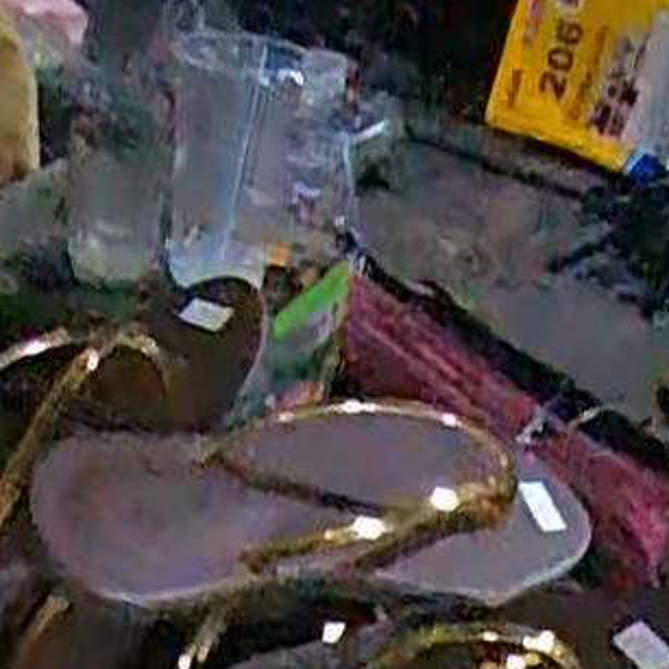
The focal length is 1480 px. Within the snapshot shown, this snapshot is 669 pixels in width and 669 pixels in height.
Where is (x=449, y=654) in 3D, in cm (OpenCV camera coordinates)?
(3.9, 10.7, 48.7)

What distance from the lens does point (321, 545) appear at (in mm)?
507

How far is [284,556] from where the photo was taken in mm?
509

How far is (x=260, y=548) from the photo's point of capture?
0.51 meters

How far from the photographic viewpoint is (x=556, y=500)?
585mm

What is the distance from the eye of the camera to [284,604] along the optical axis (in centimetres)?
51.0

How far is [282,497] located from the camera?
0.52 metres

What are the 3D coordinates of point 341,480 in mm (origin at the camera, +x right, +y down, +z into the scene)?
(2, 52, 523)

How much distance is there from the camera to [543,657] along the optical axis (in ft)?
1.59

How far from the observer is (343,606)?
50.5 centimetres

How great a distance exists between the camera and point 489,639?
48.6cm
